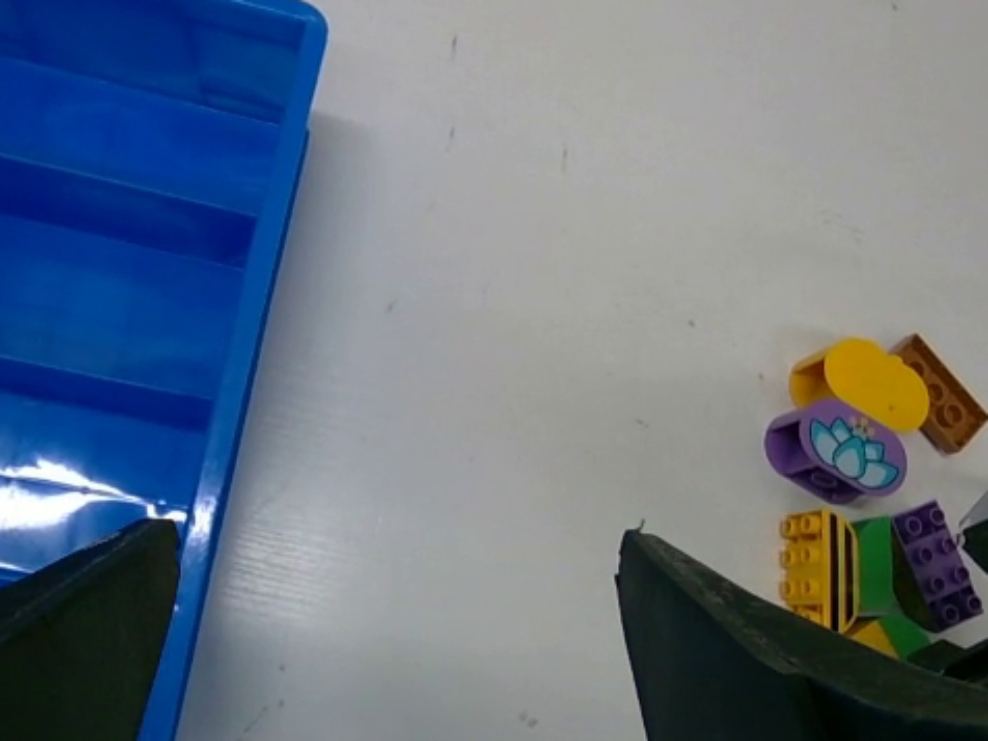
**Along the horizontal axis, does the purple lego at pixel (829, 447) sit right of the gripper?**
Yes.

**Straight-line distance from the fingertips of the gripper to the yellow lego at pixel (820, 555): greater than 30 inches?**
No.

